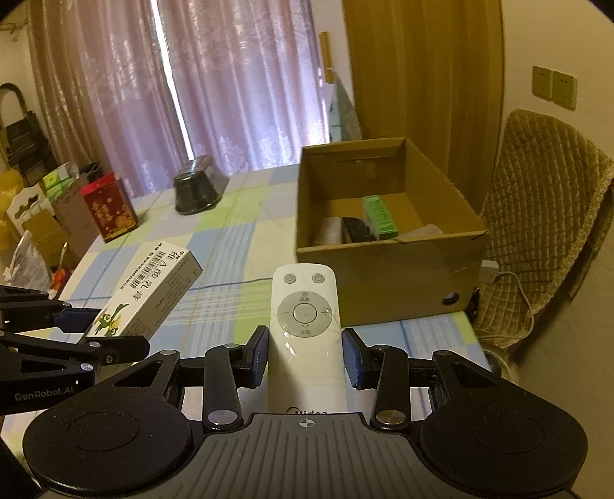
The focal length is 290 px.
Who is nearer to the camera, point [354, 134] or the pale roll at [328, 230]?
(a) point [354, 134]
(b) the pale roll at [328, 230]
(b)

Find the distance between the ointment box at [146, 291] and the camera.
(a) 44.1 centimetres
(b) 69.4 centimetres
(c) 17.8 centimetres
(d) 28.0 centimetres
(c)

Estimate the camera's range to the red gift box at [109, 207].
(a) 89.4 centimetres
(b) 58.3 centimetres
(b)

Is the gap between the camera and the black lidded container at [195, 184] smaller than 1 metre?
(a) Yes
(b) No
(a)

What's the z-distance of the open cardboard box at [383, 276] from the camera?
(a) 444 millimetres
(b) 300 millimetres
(b)

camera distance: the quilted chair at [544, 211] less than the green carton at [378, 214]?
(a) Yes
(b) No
(b)

